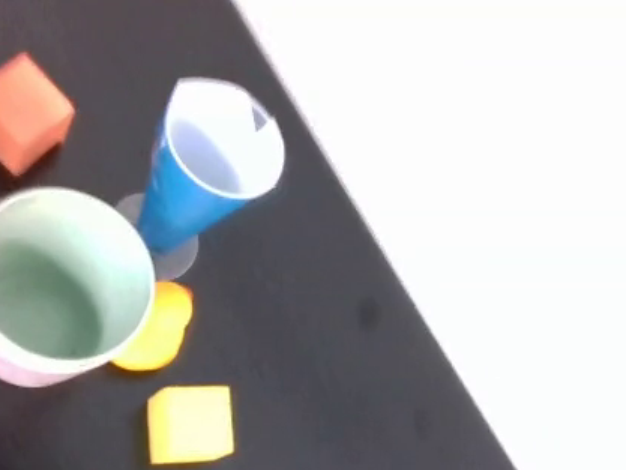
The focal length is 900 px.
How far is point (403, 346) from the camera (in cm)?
60.3
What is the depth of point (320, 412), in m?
0.56
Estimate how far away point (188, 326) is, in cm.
53.4
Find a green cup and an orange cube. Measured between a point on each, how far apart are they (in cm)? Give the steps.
Green cup: at (54, 268), depth ≈ 47.3 cm
Orange cube: at (18, 113), depth ≈ 48.3 cm
Offset in the image plane ≈ 8.5 cm
Depth offset = 48.3 - 47.3 = 1.0 cm
Total distance = √(offset in the image plane² + depth offset²) = √(8.5² + 1.0²) = 8.6 cm
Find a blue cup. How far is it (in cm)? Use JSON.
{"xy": [218, 152], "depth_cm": 42.4}
